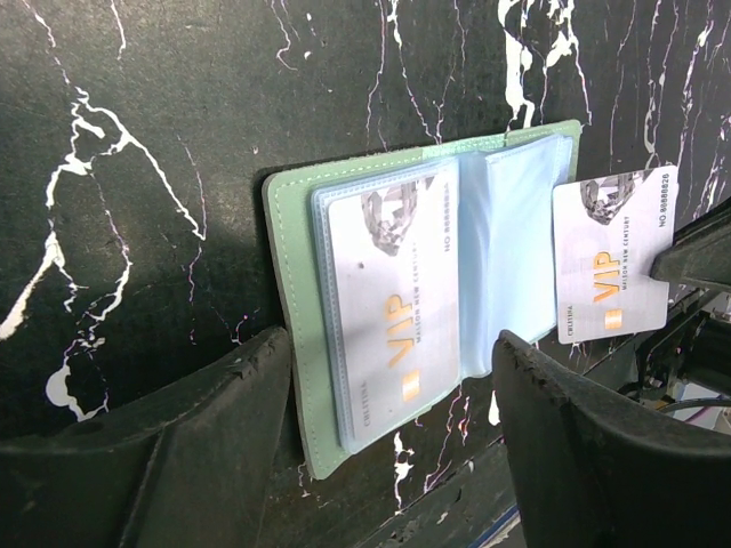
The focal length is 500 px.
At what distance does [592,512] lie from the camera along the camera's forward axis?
0.232ft

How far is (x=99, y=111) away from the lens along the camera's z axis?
0.11 metres

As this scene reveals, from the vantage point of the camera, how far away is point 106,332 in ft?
0.40

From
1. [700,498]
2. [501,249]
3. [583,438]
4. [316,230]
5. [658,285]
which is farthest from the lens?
[658,285]

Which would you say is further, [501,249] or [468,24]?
[501,249]

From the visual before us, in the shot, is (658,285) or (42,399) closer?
(42,399)

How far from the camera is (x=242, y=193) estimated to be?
13.3cm

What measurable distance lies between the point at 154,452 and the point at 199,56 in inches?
3.54

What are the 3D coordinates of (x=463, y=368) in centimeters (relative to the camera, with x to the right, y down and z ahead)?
(4.1, 3.9, 20.3)

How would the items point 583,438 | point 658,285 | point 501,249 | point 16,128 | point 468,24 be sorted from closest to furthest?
point 583,438
point 16,128
point 468,24
point 501,249
point 658,285

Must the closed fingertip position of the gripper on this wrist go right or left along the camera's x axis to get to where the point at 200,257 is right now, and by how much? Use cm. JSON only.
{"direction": "left", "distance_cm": 4.9}

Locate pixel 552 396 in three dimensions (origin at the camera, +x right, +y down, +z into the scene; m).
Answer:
(0.035, 0.023, 0.090)

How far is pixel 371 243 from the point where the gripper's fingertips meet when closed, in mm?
29

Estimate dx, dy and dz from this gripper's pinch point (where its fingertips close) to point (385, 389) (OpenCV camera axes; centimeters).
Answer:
(0.0, 2.2, 2.4)

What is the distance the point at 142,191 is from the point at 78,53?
30 millimetres

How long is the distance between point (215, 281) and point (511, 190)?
116 millimetres

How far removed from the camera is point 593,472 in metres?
0.07

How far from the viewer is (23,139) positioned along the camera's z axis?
0.10m

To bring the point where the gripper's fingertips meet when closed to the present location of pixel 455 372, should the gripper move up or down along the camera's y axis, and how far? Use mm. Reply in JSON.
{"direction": "down", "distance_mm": 21}

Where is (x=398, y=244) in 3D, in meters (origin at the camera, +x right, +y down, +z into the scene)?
(0.011, -0.009, 0.157)

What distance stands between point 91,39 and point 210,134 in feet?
0.10

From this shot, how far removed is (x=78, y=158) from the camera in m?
0.11

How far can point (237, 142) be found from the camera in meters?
0.13

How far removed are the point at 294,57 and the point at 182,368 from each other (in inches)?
3.46

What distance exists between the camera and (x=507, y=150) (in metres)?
0.18

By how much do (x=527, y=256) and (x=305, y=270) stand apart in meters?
0.11

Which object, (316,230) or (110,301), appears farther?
(316,230)
